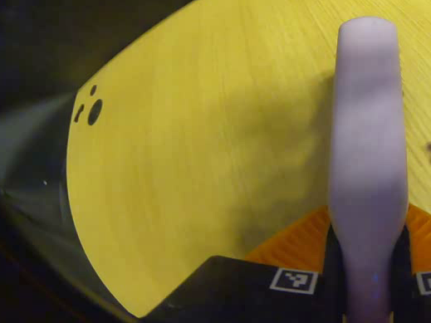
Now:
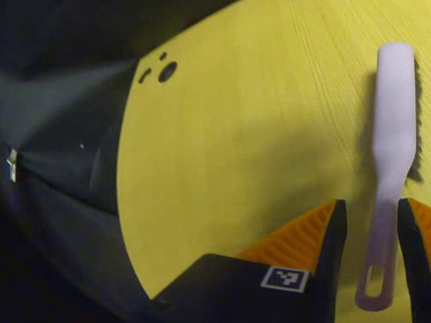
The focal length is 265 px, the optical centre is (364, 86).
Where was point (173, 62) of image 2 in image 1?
[99, 99]
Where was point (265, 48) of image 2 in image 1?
[179, 91]
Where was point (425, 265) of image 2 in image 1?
on the gripper
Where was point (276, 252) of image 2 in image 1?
on the gripper
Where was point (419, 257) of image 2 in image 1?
on the gripper
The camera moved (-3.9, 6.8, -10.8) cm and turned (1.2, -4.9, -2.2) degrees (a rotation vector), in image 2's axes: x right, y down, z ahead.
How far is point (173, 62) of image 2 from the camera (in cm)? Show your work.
In image 1: (99, 99)
Lens distortion: too large to triangulate
Estimated depth ~ 40.7 cm
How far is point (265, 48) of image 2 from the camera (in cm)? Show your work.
In image 1: (179, 91)
Lens distortion: too large to triangulate
Estimated depth ~ 37.0 cm
